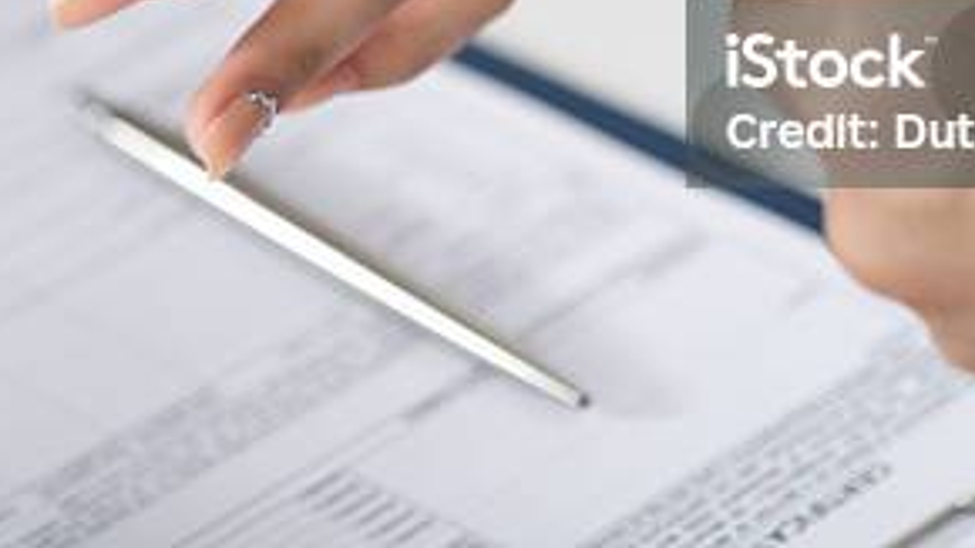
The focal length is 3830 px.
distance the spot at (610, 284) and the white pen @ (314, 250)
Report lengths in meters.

~0.047 meters.

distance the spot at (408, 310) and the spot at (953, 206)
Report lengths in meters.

~0.123 meters.

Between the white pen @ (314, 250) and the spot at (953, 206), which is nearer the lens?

The spot at (953, 206).

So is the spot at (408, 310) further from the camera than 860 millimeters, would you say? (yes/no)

No.

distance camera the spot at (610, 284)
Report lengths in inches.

~23.6 inches.

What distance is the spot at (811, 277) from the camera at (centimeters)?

~59.8 centimeters.

